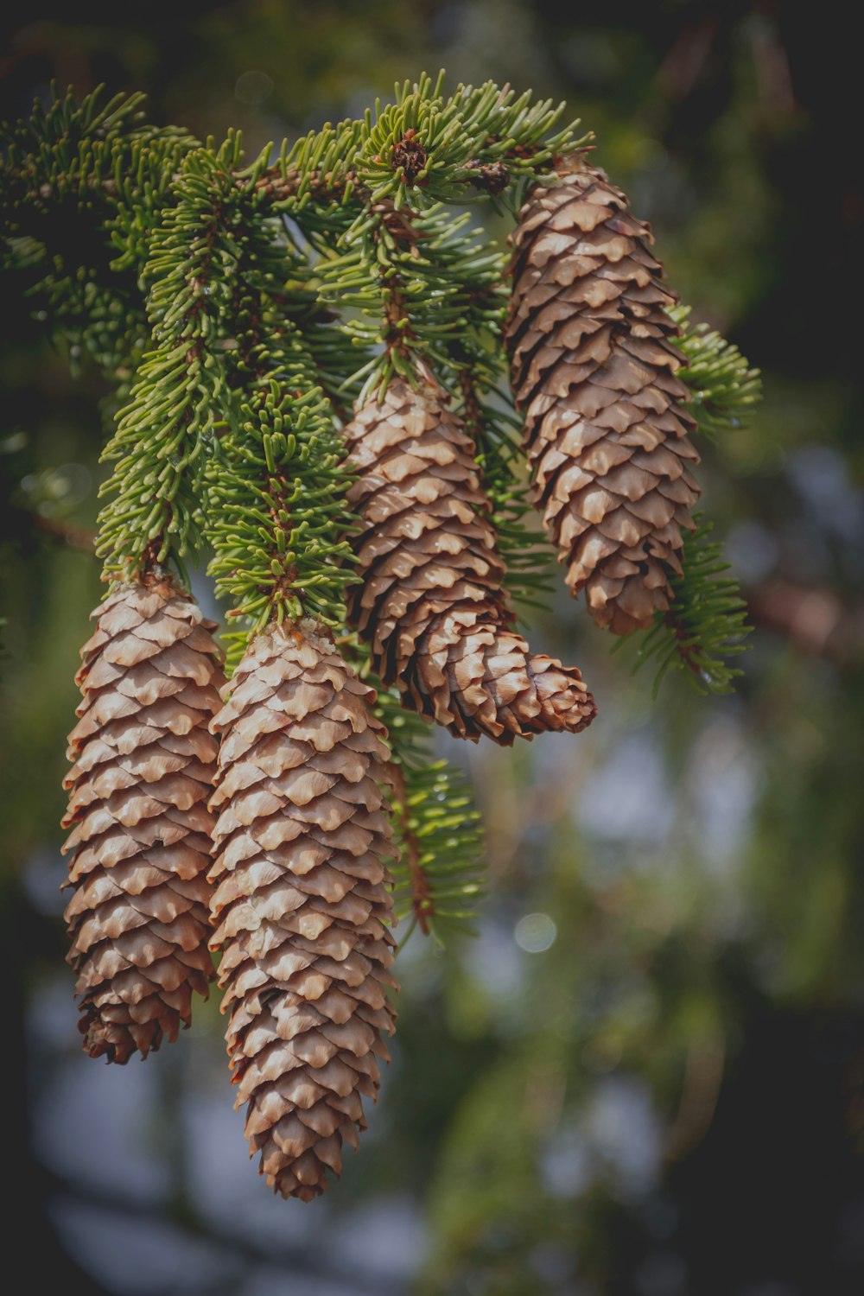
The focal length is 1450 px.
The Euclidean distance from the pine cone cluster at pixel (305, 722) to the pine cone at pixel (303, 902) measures 3.8 centimeters.
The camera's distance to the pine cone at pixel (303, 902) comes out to 30.6 centimeters.
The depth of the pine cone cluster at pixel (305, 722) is 31.3 centimeters.
